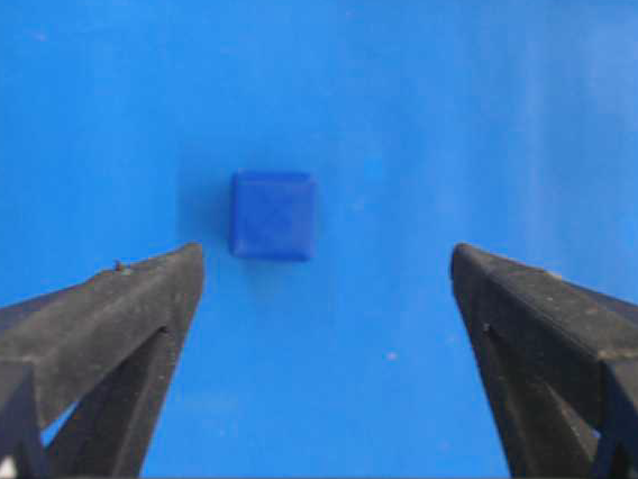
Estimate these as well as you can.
distance from the surface at (420,440) to the surface at (144,436) is roughly 24.8 centimetres
distance from the surface at (518,460) to the surface at (173,69) is roughly 27.0 centimetres
distance from the surface at (115,357) to the surface at (280,313) is roughly 23.7 centimetres
Of the surface at (518,460) and the surface at (280,313), the camera is closer to the surface at (518,460).
